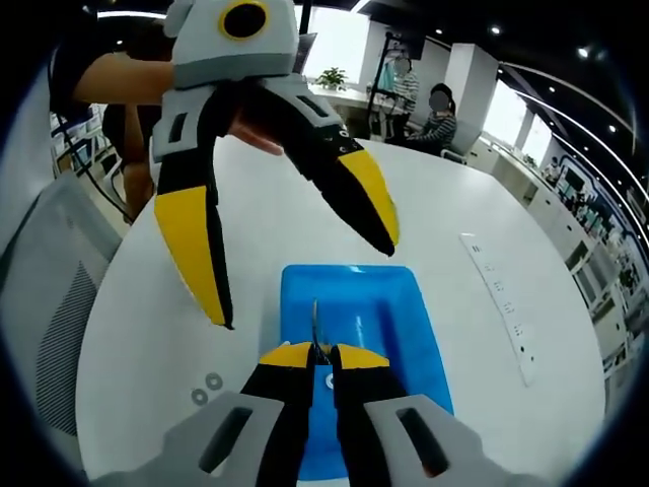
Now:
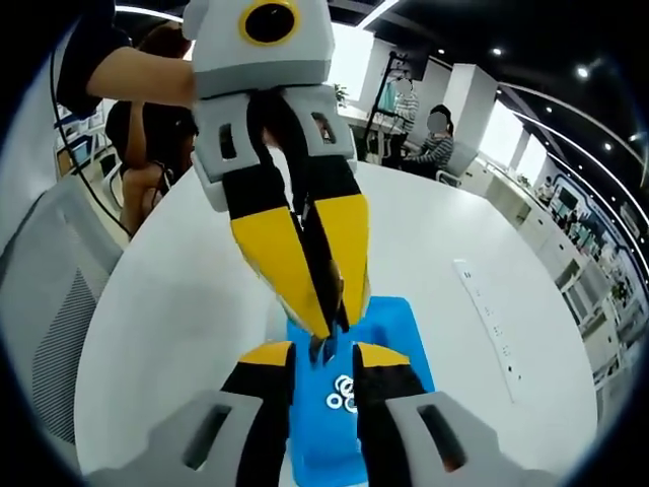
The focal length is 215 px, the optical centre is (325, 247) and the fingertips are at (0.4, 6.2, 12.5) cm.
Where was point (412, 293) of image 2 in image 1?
[418, 265]
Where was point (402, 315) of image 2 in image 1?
[406, 286]
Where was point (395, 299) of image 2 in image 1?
[399, 269]
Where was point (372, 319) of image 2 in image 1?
[375, 290]
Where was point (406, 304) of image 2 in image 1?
[410, 275]
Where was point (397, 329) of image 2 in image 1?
[401, 302]
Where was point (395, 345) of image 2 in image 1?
[399, 320]
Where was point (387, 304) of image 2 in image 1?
[390, 275]
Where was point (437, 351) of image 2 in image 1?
[446, 327]
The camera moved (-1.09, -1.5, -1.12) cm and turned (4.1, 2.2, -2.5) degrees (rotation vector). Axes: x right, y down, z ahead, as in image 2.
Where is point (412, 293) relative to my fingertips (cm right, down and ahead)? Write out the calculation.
Match in image 1: (418, 265)
Lens distortion: small
Corrected for the turn = (418, 265) rotated by (-4.1, -2.2, 2.5) degrees = (408, 284)
Parallax in y = 284 - 293 = -9 px, too small to triangulate
Depth ≈ 28.6 cm
Right of the camera ≈ 12.5 cm
Down from the camera ≈ 6.6 cm
Offset = (right, down, depth) - fingertips = (12.5, 6.6, 28.6) - (0.4, 6.2, 12.5) = (12.1, 0.4, 16.1) cm
Between the fingers? no
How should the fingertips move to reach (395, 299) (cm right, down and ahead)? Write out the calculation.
Match in image 1: (399, 269)
Lens distortion: too large to triangulate
Depth ≈ 20.7 cm
Right of the camera ≈ 7.2 cm
Down from the camera ≈ 5.3 cm
Offset = (right, down, depth) - fingertips = (7.2, 5.3, 20.7) - (0.4, 6.2, 12.5) = (6.8, -0.9, 8.2) cm
Between the fingers? no
